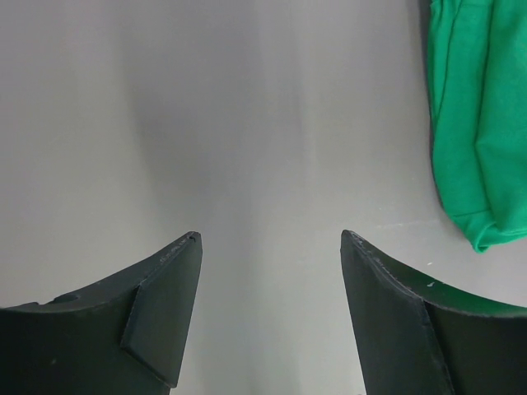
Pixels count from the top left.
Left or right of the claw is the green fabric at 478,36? Right.
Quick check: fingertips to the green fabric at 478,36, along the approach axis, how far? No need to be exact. 16 cm.
